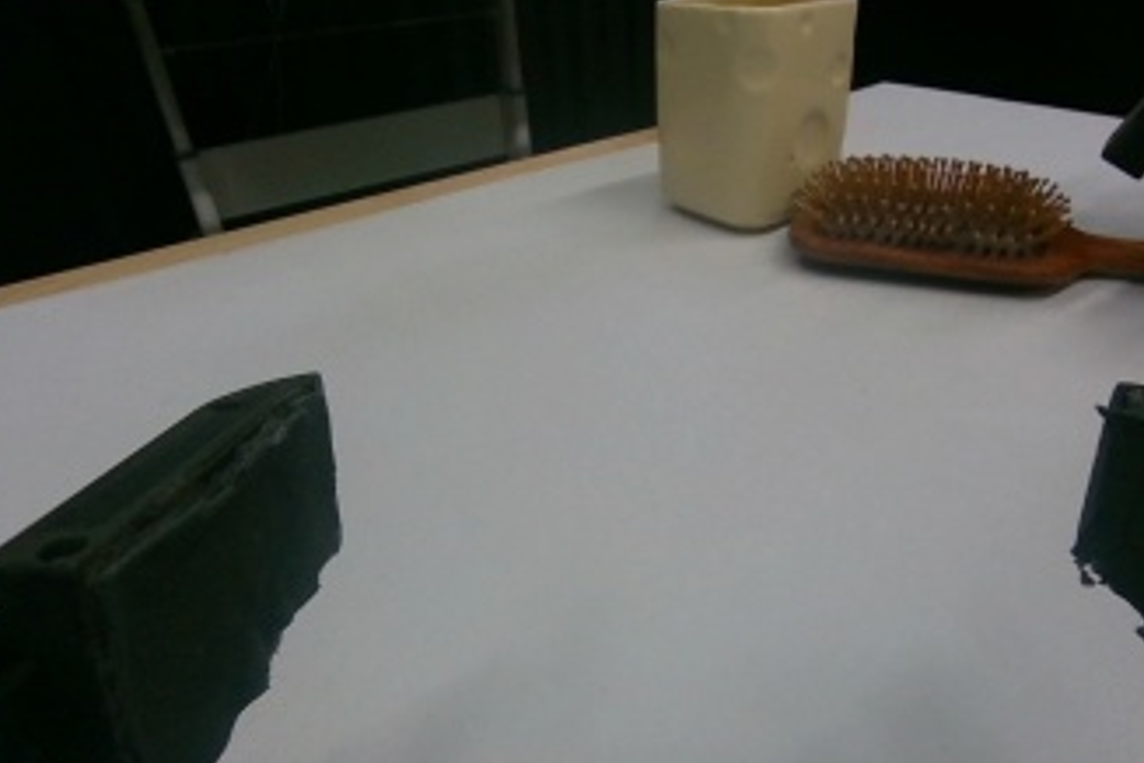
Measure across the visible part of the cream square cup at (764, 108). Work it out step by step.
True span ≈ 9.7 cm
Opposite edges: (659, 108), (844, 108)
Span in pixels = 844 - 659 = 185 px
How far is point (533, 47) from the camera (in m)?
2.14
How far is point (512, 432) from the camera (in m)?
0.26
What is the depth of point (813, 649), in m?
0.18
